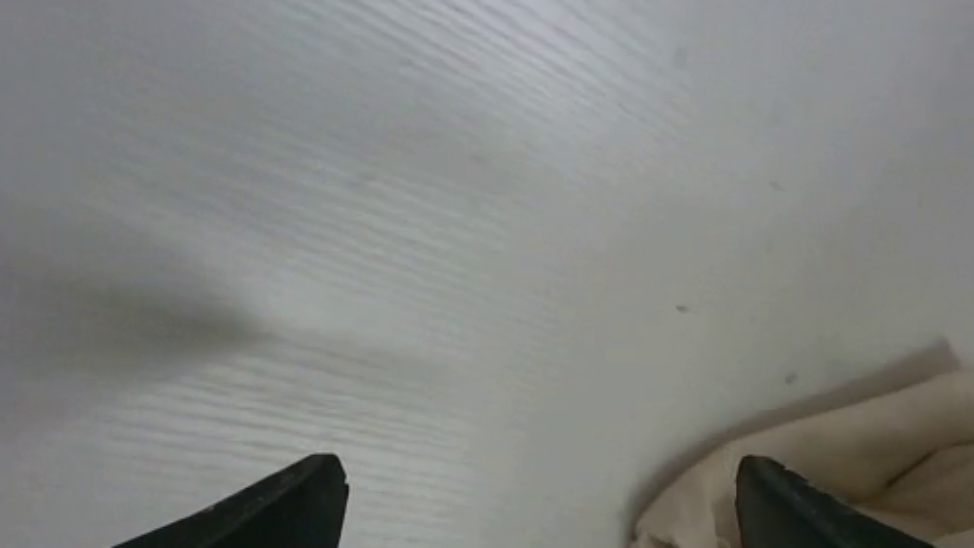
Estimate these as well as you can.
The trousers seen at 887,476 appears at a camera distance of 0.31 metres.
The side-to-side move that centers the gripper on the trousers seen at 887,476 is 0.13 metres right.
